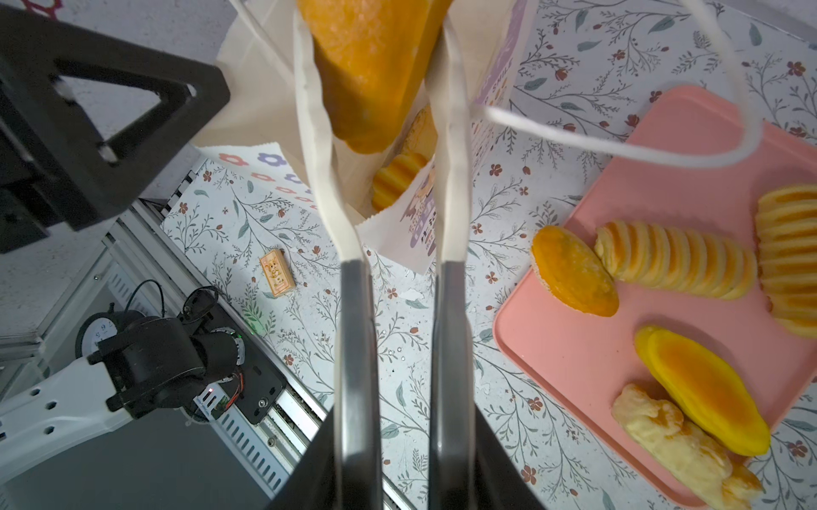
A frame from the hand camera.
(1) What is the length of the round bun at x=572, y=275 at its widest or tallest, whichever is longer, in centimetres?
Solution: 11.3 centimetres end to end.
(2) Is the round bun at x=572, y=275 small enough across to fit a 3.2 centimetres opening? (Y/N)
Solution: N
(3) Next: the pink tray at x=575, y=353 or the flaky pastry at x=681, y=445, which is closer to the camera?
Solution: It looks like the flaky pastry is nearer.
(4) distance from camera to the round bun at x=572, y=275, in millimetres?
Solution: Roughly 297 millimetres from the viewpoint.
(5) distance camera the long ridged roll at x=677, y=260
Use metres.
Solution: Around 0.292 metres.
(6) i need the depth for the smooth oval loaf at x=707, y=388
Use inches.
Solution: Maybe 10.8 inches.
